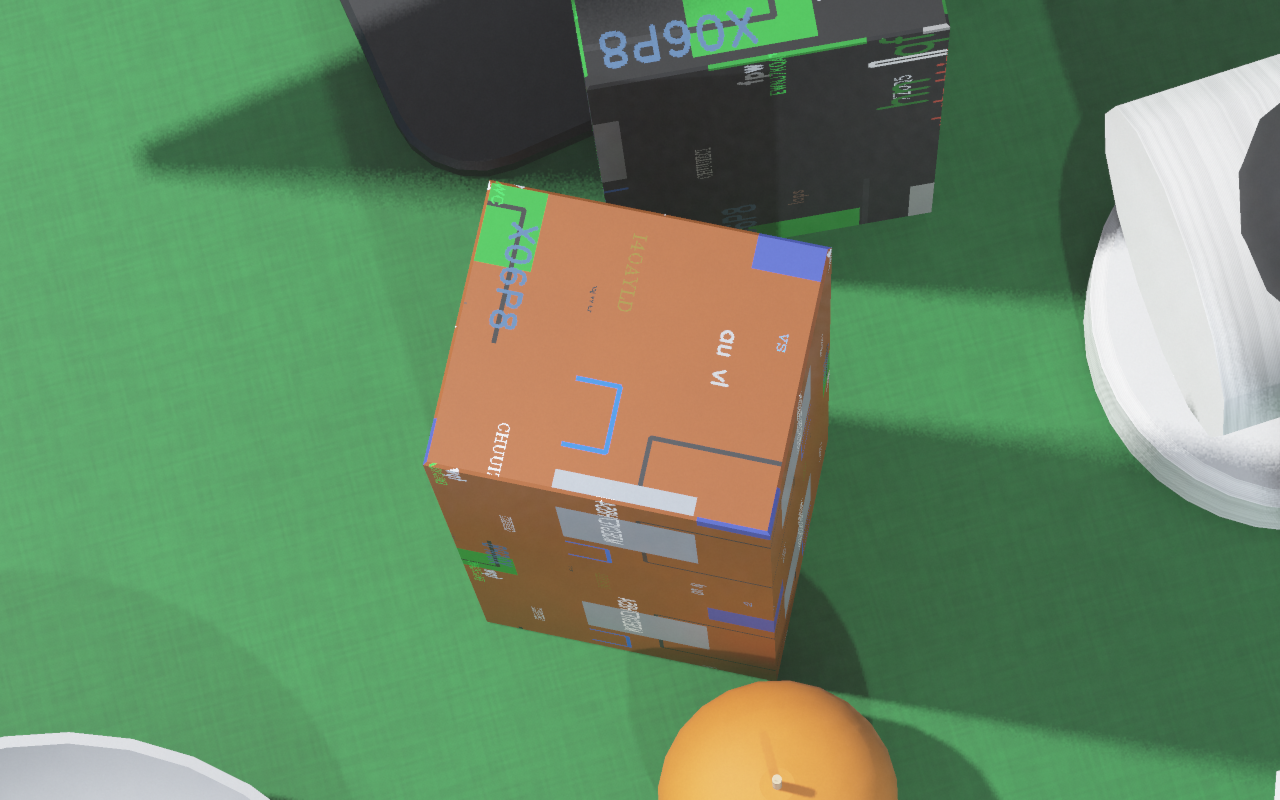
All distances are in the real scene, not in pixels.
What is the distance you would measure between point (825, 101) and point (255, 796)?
9.20 inches

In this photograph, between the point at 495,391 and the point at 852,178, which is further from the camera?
the point at 852,178

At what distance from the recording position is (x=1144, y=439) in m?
1.123

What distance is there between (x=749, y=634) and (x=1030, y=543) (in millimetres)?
107

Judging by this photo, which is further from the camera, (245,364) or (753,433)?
(245,364)

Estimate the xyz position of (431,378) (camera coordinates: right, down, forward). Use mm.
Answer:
(-58, -6, 1165)

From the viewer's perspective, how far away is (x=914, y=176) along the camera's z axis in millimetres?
1132

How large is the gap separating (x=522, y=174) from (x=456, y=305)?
1.66 inches

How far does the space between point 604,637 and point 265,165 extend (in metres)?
0.170

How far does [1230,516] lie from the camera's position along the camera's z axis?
113.9cm

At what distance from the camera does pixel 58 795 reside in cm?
111.1

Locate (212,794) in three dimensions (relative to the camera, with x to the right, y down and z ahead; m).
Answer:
(-0.112, 0.104, 1.096)

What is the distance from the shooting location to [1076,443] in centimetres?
115.3

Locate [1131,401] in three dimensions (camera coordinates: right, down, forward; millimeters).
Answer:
(132, 0, 1121)

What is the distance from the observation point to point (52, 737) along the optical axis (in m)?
1.093

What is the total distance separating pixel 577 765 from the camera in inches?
44.78

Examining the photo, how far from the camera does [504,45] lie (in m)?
1.176

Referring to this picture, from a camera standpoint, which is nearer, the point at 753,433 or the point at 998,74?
the point at 753,433

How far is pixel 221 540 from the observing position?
1156 mm

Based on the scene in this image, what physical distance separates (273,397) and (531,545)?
0.539 feet

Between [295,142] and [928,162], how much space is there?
0.185m
